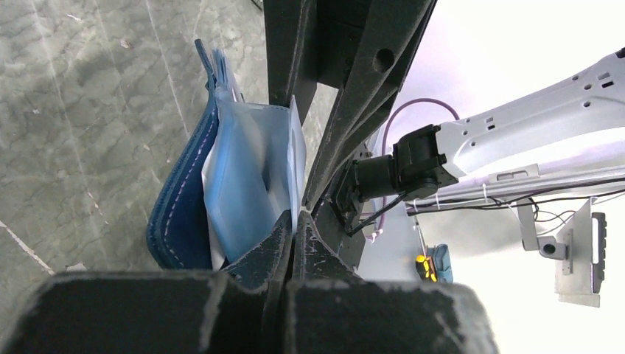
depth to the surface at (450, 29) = 23.0 inches
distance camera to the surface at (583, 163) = 26.4 inches
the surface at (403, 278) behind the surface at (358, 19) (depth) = 20.7 inches
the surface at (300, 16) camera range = 5.1 inches
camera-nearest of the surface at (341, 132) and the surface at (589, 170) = the surface at (341, 132)
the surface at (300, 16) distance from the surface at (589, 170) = 31.1 inches
